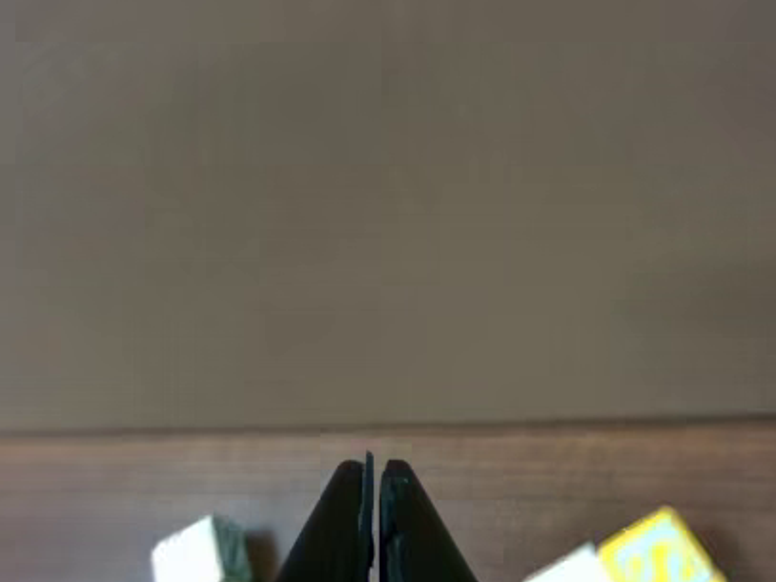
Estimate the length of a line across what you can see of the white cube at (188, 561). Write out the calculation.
Real size ~ 4.1 cm
Edge pixels: (153, 561), (246, 561)
Size in the image = 246 - 153 = 93 px
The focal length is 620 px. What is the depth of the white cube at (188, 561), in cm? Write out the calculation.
Depth = focal length * real size / size in the image = 620 * 4.1 / 93 = 27.3 cm
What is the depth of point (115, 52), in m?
0.135
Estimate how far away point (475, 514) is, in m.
0.270
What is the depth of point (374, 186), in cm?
16.3
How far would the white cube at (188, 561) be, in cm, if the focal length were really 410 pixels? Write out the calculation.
Depth = focal length * real size / size in the image = 410 * 4.1 / 93 = 18.1 cm
